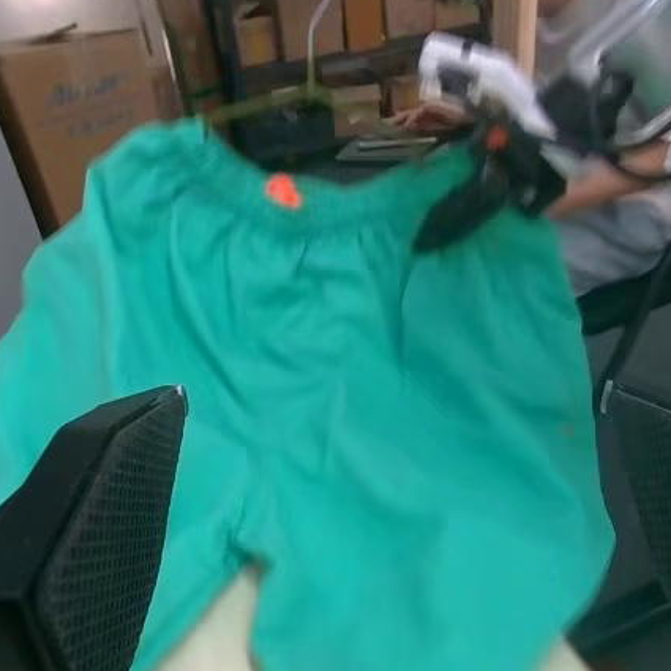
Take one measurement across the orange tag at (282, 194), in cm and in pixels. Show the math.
Physical size ~ 2.6 cm
Opposite edges: (273, 175), (290, 209)
Size in the image = sqrt((290 - 273)**2 + (209 - 175)**2) = 38 px
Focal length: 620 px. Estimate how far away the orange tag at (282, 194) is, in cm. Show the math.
Depth = focal length * physical size / size in the image = 620 * 2.6 / 38 = 42.4 cm
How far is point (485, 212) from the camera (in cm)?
34.6
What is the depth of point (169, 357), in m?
0.387
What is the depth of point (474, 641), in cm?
25.0
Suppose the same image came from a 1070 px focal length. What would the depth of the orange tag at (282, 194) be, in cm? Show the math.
Depth = focal length * physical size / size in the image = 1070 * 2.6 / 38 = 73.2 cm
